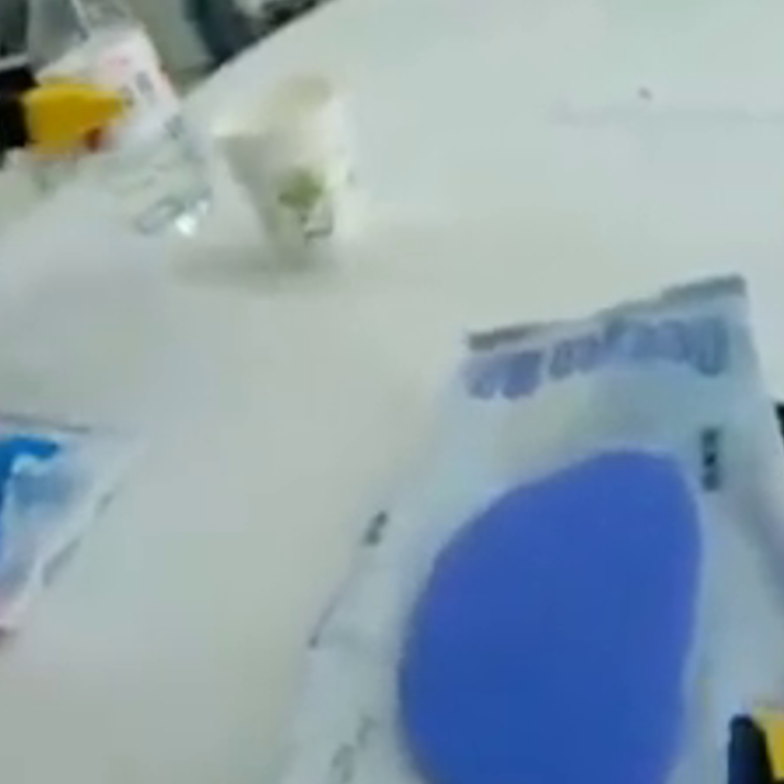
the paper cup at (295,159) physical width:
0.06 meters
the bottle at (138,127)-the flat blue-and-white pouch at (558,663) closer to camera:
the flat blue-and-white pouch
